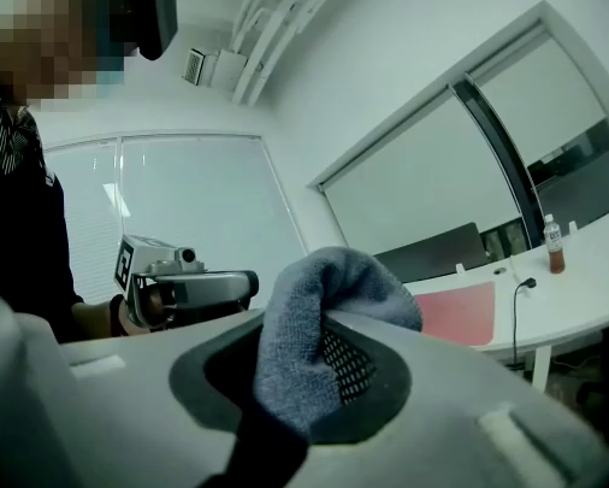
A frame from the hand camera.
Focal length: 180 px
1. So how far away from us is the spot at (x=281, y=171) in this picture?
I'd estimate 150.0 centimeters.
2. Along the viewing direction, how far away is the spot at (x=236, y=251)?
It's 114.5 centimeters away.
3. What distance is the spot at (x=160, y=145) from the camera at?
95.0 centimeters or so.
